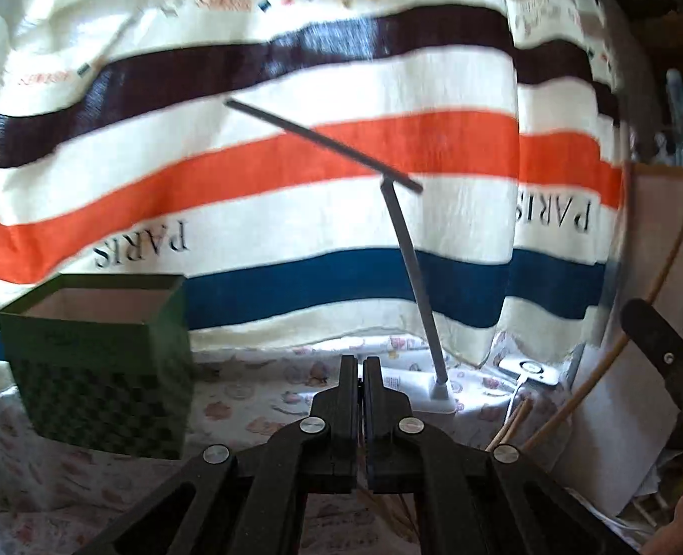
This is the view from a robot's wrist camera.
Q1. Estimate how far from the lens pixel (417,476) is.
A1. 6.3 centimetres.

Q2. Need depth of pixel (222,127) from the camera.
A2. 30.1 centimetres.

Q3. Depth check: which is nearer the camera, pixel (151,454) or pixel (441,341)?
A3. Pixel (151,454).

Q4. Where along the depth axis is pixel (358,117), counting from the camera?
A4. 29.0 centimetres.

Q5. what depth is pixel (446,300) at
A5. 29.6 centimetres.

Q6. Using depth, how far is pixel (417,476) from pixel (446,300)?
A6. 24.9 centimetres.

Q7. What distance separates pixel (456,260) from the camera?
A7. 27.4 centimetres.

